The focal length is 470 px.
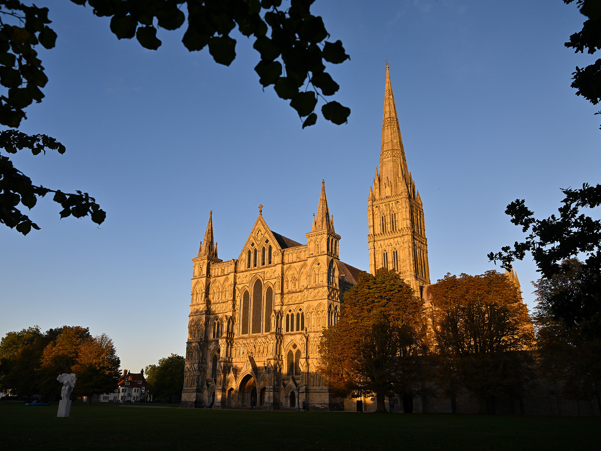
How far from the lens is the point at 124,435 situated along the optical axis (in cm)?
1767

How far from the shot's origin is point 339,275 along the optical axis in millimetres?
57470

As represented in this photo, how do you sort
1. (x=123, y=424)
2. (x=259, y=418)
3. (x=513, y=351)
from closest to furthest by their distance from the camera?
(x=123, y=424)
(x=259, y=418)
(x=513, y=351)

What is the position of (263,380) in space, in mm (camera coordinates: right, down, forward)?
(-4119, 17126, 52359)

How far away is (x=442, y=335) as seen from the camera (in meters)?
40.2

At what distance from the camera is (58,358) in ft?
212

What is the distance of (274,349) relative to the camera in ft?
170

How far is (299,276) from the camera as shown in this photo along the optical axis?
54.8 m

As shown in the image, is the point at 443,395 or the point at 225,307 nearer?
the point at 443,395

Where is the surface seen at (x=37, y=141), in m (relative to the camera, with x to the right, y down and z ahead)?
(-4.69, -1.50, 8.39)

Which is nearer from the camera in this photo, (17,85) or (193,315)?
(17,85)

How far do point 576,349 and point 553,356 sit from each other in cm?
233

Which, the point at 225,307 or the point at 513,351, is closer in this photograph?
the point at 513,351

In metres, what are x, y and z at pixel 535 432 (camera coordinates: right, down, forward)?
(9.55, 8.42, 19.36)

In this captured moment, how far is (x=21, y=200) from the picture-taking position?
5413 mm

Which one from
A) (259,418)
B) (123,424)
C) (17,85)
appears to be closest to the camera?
(17,85)

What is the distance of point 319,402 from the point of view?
4756 centimetres

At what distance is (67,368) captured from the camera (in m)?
65.2

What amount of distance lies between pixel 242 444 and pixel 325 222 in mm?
40279

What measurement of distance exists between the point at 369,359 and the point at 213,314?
28.2 m

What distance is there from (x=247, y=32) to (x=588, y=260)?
47.0ft

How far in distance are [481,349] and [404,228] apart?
119 ft

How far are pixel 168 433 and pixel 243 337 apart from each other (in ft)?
125
